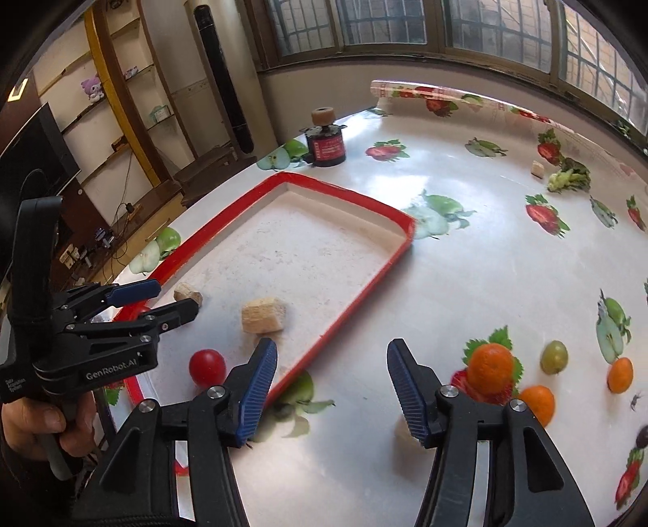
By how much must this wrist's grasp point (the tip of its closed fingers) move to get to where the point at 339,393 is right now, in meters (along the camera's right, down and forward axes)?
(0.005, 0.046, 0.037)

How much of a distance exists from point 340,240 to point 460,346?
0.503ft

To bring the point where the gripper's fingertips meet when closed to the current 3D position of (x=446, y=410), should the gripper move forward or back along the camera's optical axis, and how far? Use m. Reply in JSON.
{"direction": "back", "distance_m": 0.060}

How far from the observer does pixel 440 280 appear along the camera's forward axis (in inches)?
8.18

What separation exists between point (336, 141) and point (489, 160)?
0.257 meters

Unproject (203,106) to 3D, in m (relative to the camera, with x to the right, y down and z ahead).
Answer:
(-1.025, -1.402, 1.463)

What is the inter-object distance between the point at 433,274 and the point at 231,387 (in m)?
0.191

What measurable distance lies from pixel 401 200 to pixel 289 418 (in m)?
0.258

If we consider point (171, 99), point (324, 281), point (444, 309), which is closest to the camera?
point (444, 309)

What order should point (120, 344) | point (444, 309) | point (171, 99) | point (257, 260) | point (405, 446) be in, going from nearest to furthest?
point (120, 344)
point (405, 446)
point (444, 309)
point (257, 260)
point (171, 99)

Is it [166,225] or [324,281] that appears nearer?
[324,281]

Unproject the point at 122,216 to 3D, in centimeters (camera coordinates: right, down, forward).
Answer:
(-163.8, -49.7, 141.2)

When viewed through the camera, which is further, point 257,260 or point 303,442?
point 257,260

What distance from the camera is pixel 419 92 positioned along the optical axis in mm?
368

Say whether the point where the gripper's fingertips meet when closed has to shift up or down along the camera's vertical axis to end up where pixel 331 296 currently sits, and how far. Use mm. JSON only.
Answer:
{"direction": "up", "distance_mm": 21}

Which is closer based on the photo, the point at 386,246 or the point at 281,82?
the point at 386,246

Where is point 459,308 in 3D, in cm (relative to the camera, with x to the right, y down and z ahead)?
(10.8, 2.4, 18.9)

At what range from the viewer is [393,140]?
39.0 centimetres

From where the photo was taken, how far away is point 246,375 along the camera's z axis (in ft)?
0.283

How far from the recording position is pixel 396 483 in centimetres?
12.0

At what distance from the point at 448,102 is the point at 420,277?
0.463 meters

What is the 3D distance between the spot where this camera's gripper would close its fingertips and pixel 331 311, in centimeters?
7.8

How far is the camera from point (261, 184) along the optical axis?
30.0 cm

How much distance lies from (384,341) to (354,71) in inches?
61.59

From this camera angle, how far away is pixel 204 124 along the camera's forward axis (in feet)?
5.129

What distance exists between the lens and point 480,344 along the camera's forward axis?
0.167m

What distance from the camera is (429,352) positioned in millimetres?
173
